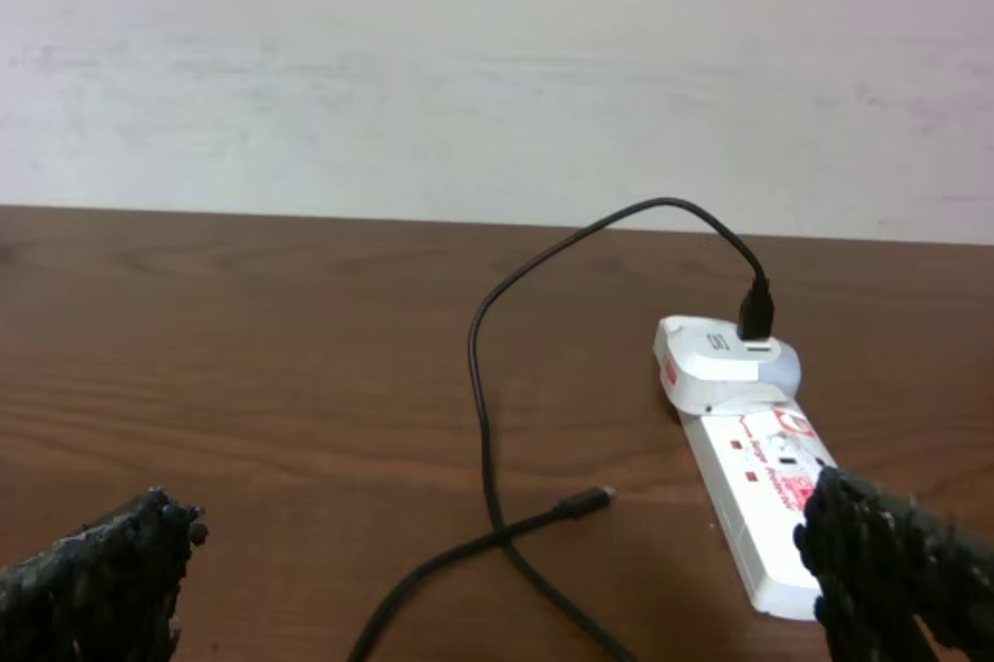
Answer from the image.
Tell me the gap between the fingertips and the black plug seen at (757, 313). Answer in millimetres. Number only. Answer: 288
